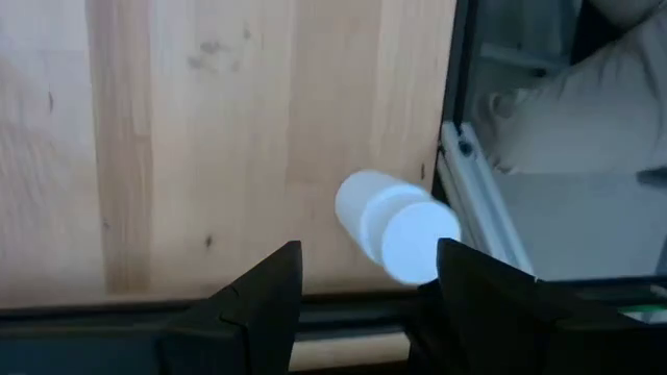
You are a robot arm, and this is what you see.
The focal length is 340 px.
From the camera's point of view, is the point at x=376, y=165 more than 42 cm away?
no
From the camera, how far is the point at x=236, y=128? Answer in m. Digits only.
0.181
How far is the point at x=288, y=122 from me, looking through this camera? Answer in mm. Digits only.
187
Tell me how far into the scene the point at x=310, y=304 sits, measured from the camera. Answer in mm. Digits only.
203
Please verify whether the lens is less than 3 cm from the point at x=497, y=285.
no
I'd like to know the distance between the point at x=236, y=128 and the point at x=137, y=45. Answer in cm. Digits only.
5.9
